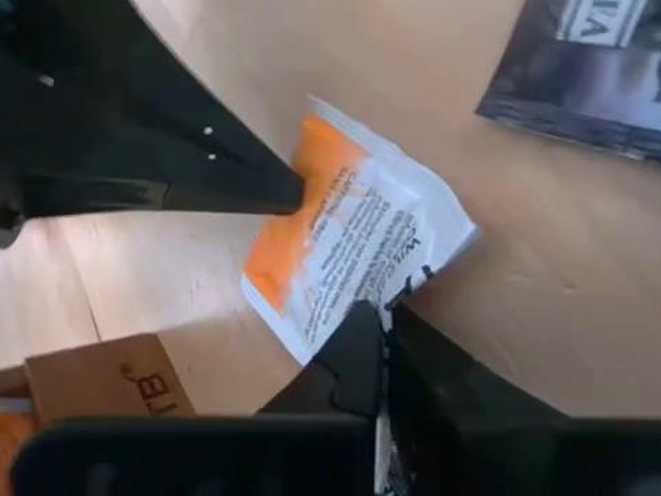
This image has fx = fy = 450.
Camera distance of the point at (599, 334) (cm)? 8.2 centimetres.
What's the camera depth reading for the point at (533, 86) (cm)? Depth: 8.5 centimetres.
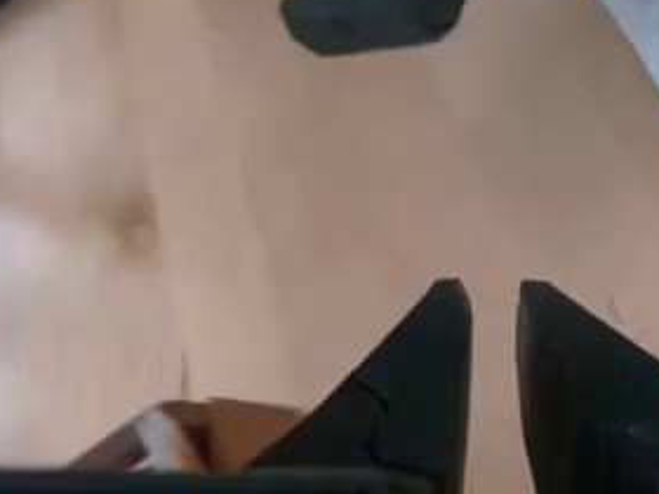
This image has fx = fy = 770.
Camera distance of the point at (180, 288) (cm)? 33.0 centimetres.
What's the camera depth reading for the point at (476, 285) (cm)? Depth: 25.4 centimetres.
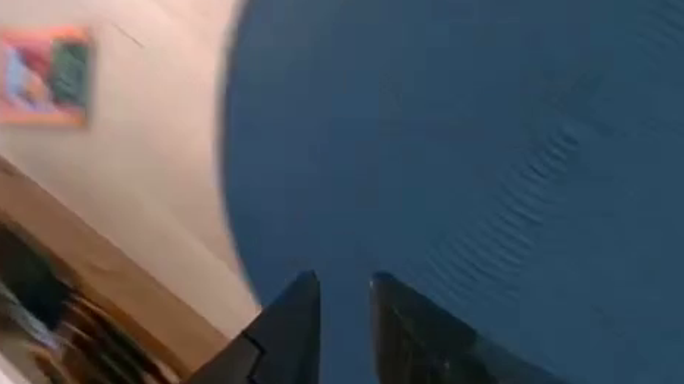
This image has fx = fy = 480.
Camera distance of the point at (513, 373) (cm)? 6.2 centimetres.
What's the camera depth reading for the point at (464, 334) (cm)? Depth: 7.3 centimetres.
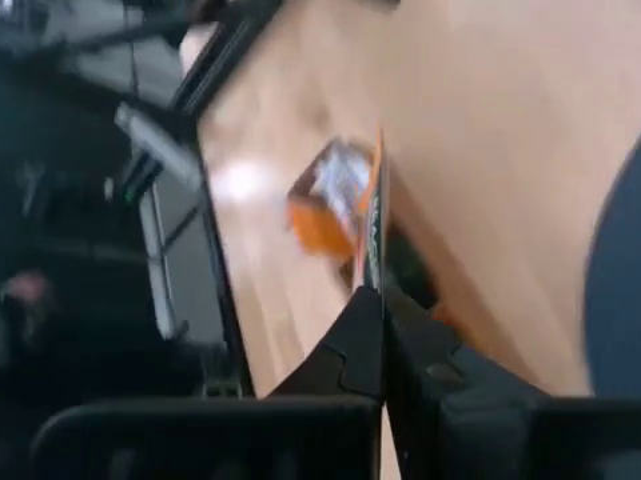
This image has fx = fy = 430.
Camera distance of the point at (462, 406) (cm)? 5.3 centimetres.
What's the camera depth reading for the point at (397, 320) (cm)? Depth: 8.2 centimetres.
